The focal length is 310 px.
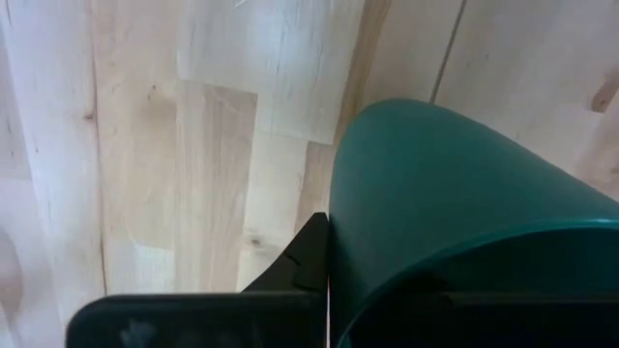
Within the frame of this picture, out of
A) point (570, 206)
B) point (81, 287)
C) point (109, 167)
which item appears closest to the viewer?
point (570, 206)

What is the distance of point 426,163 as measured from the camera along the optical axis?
8.5 cm

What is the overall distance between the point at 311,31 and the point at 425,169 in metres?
0.100

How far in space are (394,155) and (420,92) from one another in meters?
0.079

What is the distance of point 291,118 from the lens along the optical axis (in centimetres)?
16.8

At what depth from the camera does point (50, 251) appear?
21.8 centimetres

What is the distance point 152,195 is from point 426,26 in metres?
0.180

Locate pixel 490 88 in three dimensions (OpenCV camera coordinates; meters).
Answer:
(0.092, -0.043, 0.156)

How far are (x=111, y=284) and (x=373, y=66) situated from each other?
9.19 inches

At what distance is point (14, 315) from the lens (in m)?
0.248

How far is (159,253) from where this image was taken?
0.695 feet

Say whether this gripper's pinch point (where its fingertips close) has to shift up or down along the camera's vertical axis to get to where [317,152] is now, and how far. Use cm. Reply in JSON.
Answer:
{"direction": "up", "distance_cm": 3.1}

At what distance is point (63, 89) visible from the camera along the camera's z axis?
0.558ft

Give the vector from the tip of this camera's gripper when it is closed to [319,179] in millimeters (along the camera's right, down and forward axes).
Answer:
(-4, -15, 73)

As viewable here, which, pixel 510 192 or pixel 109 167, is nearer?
pixel 510 192

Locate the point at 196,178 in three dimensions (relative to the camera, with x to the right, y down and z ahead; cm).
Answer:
(-6.6, 0.3, 18.7)

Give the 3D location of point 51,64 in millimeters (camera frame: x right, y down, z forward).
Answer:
(-136, -58, 165)

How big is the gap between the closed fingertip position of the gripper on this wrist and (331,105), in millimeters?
77

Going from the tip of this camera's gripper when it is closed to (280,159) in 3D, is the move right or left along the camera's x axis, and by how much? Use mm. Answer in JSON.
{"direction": "left", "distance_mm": 26}

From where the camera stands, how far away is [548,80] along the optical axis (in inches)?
6.03

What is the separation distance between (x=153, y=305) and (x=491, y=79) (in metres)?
0.173

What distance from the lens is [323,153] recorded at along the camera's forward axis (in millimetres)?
175

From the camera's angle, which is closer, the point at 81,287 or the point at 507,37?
the point at 507,37

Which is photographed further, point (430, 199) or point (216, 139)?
point (216, 139)

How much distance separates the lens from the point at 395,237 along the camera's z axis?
0.066 m

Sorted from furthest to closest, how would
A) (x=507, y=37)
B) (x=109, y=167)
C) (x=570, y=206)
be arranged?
1. (x=109, y=167)
2. (x=507, y=37)
3. (x=570, y=206)

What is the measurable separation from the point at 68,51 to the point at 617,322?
0.720 feet
